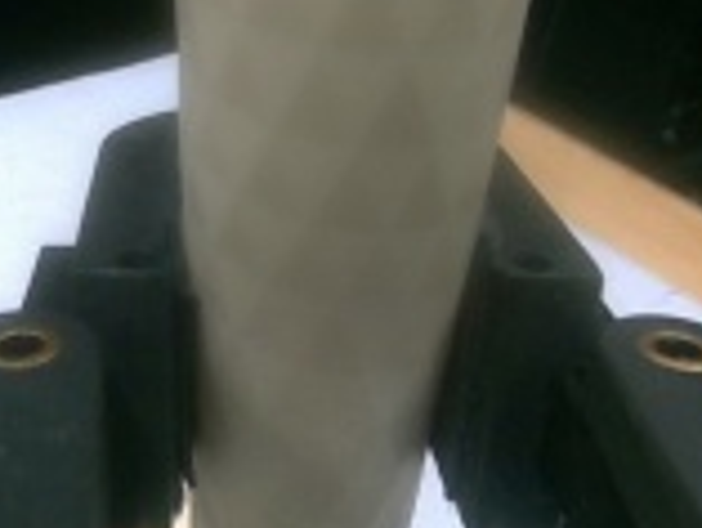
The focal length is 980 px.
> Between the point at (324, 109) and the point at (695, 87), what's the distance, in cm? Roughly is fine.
~180cm
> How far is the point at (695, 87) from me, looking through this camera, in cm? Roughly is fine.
~174cm
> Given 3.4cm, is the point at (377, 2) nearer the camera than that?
no
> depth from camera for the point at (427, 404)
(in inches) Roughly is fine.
~3in
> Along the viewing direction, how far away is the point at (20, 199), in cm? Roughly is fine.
~40cm
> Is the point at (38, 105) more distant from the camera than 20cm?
yes
